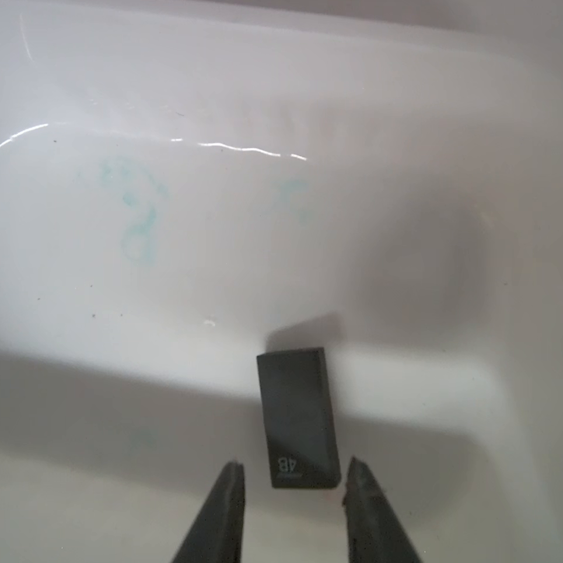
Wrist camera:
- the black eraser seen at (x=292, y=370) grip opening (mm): 25
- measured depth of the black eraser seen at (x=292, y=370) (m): 0.14
